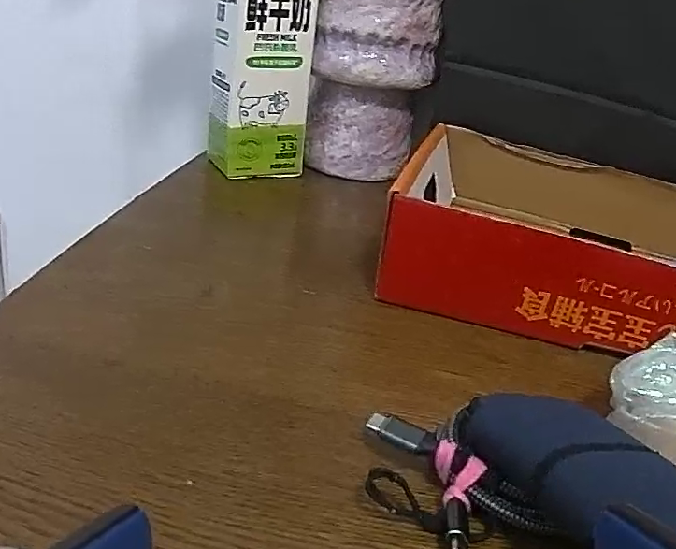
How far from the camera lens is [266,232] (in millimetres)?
516

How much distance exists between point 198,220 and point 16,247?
20.43 inches

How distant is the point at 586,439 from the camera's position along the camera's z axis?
251mm

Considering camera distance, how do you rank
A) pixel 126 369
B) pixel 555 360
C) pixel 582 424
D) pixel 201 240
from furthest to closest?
pixel 201 240 > pixel 555 360 > pixel 126 369 > pixel 582 424

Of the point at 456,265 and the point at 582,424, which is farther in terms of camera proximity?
the point at 456,265

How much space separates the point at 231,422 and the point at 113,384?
0.064 meters

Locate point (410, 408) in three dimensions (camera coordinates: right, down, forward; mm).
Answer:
(36, 66, 338)

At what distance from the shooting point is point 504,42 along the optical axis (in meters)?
0.576

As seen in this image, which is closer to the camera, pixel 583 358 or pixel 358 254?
pixel 583 358

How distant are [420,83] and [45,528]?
49.3cm

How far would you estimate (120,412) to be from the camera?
12.05 inches

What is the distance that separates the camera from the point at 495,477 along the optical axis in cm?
26.6

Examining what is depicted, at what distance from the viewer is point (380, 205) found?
59.8cm

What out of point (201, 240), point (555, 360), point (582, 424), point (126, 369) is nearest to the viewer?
point (582, 424)

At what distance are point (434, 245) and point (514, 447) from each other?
6.81 inches

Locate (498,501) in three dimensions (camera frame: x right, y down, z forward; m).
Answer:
(0.063, 0.089, 0.259)

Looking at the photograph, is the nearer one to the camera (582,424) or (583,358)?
(582,424)

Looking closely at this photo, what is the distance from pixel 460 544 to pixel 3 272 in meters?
0.876

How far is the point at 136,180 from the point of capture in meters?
0.832

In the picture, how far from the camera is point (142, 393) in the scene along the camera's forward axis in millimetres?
324

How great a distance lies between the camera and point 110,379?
329 millimetres

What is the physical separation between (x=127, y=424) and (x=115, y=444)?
16 mm

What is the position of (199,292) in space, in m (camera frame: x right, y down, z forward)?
(-0.085, 0.010, 0.422)
